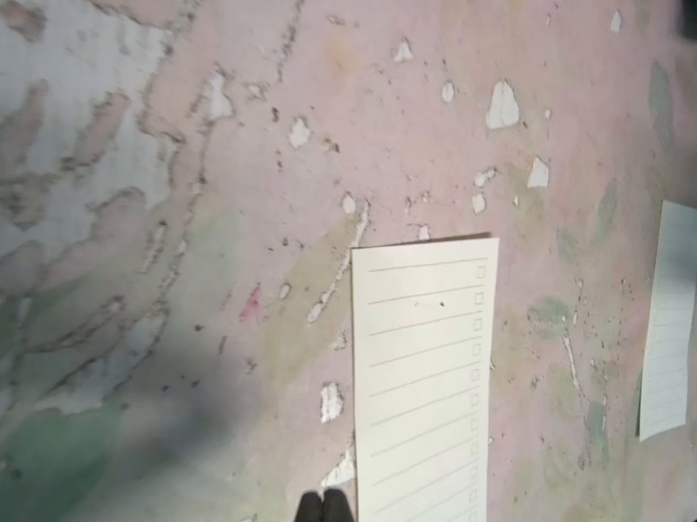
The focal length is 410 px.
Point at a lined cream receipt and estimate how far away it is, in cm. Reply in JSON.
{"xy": [683, 220], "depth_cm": 26.3}
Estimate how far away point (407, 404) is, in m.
0.15
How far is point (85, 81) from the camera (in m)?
0.09
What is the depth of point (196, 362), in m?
0.10
